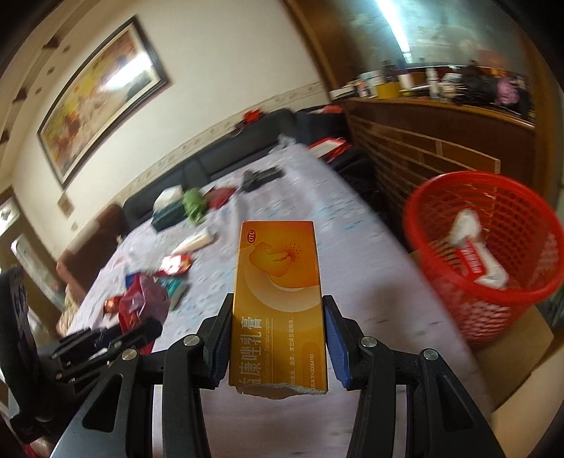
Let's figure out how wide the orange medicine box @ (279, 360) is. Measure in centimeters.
4.4 centimeters

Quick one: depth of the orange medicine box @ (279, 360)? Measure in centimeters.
8.8 centimeters

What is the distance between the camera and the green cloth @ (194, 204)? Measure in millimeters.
552 millimeters

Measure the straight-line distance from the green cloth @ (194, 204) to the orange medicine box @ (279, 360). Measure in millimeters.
540 millimeters

